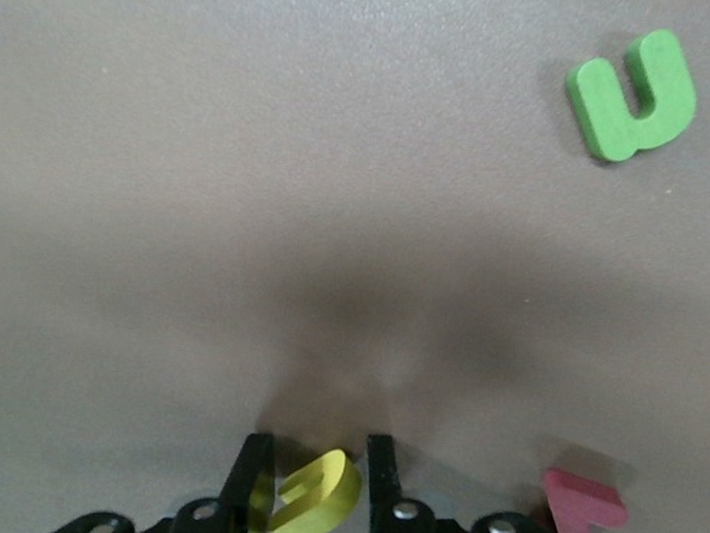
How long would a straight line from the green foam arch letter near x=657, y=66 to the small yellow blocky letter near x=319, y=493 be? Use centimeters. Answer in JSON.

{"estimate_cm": 13}

